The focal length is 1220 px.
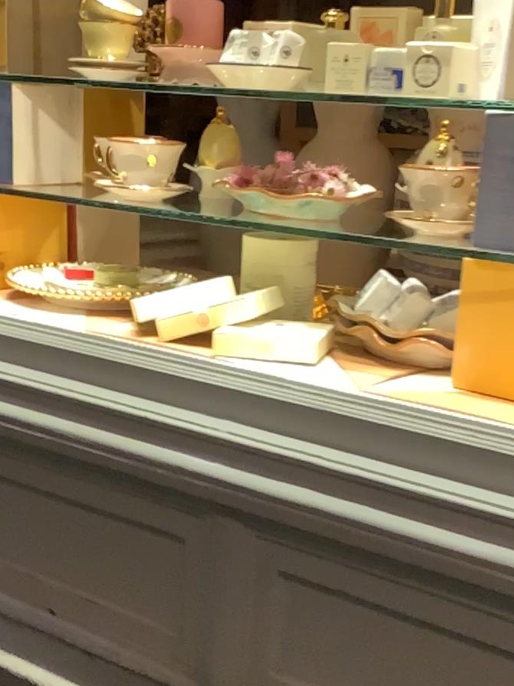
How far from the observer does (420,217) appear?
6.15 ft

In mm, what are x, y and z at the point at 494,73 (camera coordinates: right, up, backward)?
(264, 298, -1367)

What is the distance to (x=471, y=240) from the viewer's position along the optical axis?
1.30 m

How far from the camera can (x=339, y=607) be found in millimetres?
1142

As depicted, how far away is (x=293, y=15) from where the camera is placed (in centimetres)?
160

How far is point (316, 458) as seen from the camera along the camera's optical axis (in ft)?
3.73

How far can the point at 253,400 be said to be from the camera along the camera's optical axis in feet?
3.94

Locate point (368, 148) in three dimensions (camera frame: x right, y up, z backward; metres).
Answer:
(0.19, 0.33, -2.09)

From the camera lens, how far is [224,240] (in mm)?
2136

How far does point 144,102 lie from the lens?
73.7 inches

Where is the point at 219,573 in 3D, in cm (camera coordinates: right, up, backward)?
(-4, -23, -122)

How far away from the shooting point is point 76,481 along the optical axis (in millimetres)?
1338
